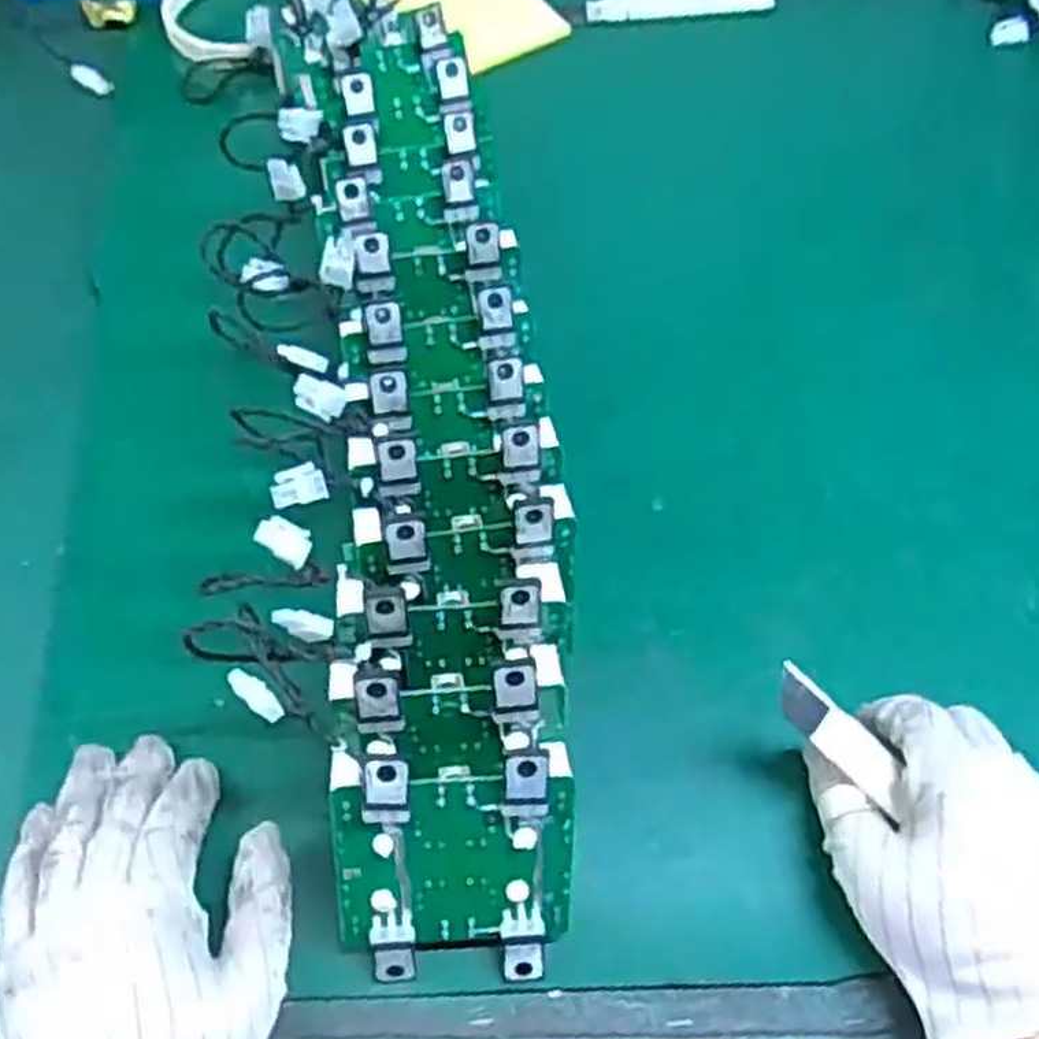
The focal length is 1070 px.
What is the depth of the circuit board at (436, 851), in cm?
38.5
